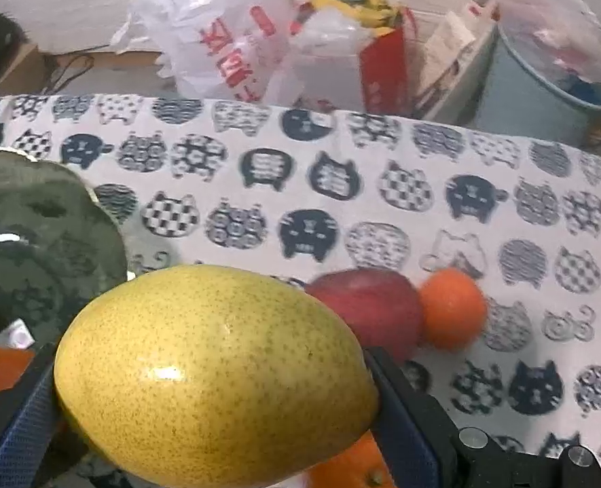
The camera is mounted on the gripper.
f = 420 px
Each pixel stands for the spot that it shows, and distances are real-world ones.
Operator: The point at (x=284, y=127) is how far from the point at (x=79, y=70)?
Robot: 0.87 m
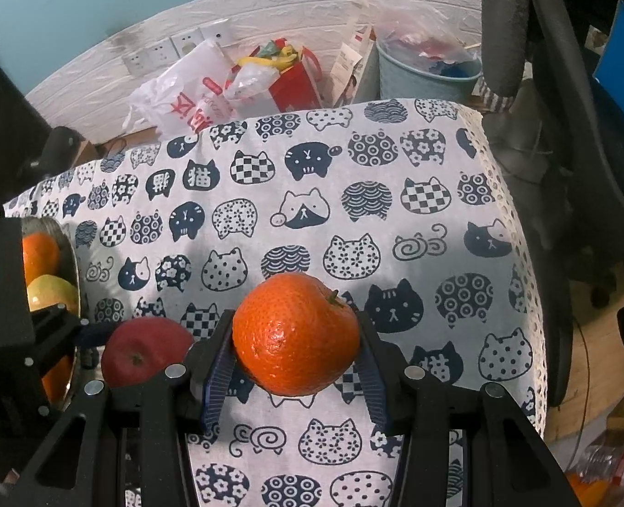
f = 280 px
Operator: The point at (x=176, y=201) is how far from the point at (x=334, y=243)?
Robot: 0.15 m
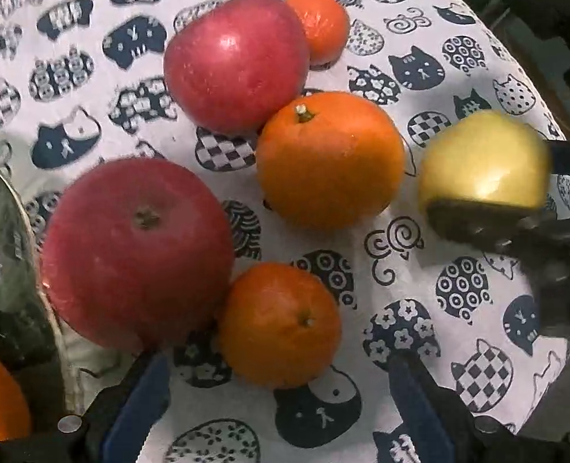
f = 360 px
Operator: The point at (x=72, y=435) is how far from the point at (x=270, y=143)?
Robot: 0.12 m
